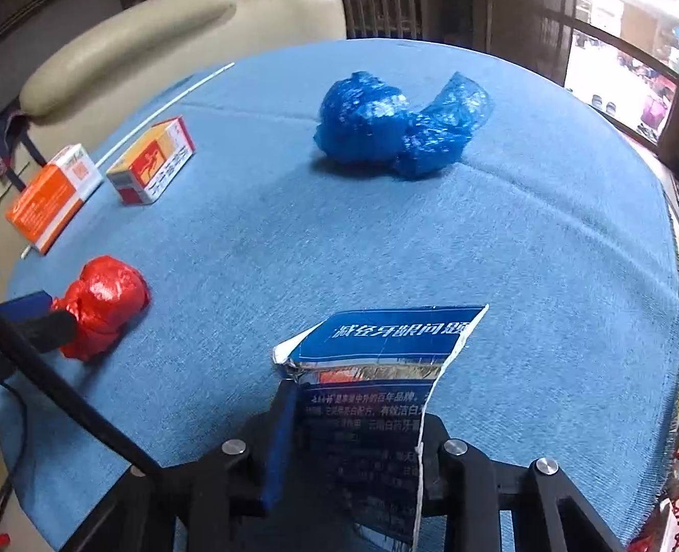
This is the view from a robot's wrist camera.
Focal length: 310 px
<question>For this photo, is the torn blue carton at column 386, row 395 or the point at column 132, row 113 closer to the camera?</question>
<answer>torn blue carton at column 386, row 395</answer>
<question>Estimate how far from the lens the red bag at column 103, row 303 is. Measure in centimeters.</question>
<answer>14</answer>
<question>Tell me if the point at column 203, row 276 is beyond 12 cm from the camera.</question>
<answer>yes</answer>
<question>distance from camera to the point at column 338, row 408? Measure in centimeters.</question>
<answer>9</answer>
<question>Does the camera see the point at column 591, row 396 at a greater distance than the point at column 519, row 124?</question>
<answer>no</answer>
